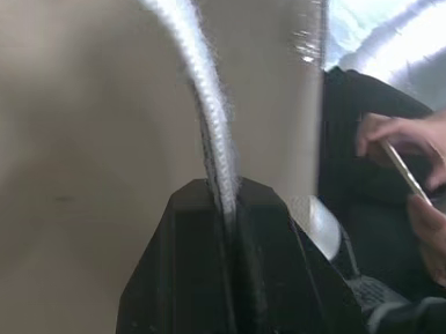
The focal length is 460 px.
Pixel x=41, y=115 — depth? About 0.116 m.
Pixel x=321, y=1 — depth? About 0.266 m.
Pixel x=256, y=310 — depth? About 0.062 m.
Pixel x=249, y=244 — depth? About 0.070 m.
